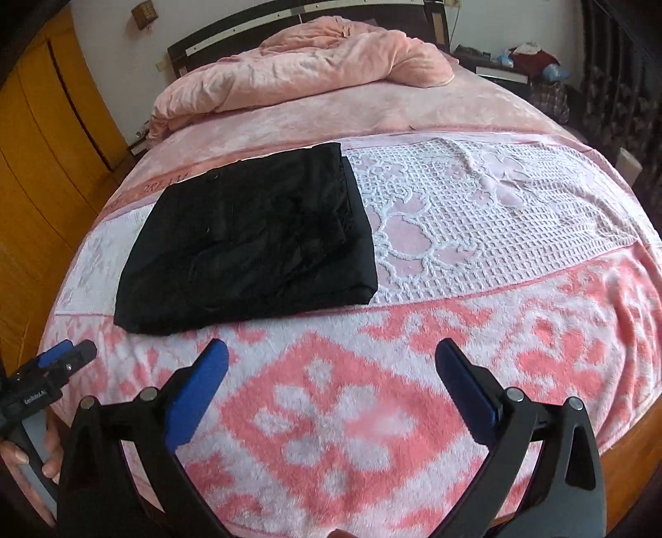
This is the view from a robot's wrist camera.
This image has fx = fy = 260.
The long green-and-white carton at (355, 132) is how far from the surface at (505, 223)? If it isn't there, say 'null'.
null
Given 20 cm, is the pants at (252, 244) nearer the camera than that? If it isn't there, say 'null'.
No.
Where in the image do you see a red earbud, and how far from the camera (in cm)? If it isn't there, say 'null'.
null
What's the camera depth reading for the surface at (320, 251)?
23.2 cm.
